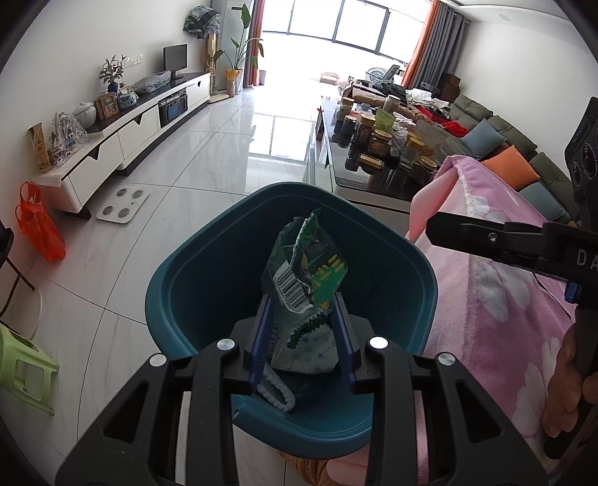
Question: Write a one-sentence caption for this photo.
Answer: A black gripper reaches over a bin with a crumpled packet inside, in a bright, tiled living room.

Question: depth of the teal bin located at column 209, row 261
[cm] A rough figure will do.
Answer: The range from the camera to the teal bin located at column 209, row 261 is 18 cm.

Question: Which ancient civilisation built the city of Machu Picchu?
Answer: The Inca

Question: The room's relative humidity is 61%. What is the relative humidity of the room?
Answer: The room's relative humidity is 61%.

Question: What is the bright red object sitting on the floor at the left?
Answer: It is a red plastic bag.

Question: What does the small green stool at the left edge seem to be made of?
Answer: Plastic

